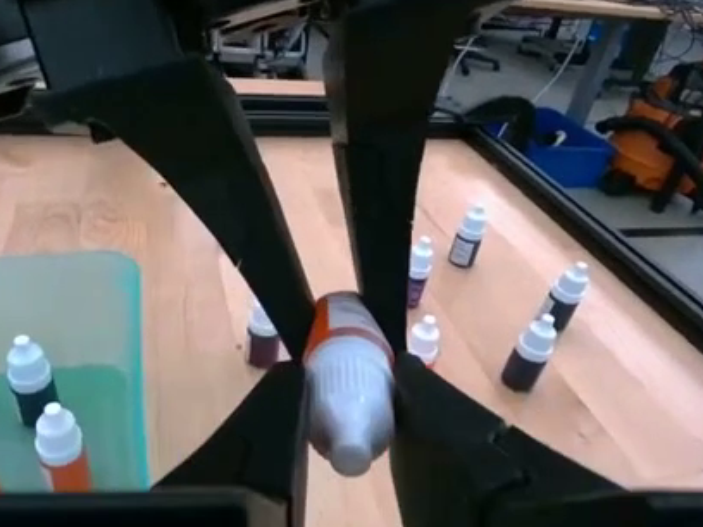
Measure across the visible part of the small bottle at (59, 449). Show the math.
True span ≈ 1.6 cm
Edges: (39, 455), (82, 444)
Span in pixels = sqrt((82 - 39)^2 + (455 - 444)^2) = 44 px
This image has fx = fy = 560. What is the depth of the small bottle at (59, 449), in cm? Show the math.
Depth = focal length * true span / span in pixels = 560 * 1.6 / 44 = 20.4 cm
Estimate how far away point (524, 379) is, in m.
0.310
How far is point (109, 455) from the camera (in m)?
0.256
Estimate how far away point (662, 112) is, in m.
2.361
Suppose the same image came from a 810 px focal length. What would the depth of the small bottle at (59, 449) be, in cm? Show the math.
Depth = focal length * true span / span in pixels = 810 * 1.6 / 44 = 29.5 cm
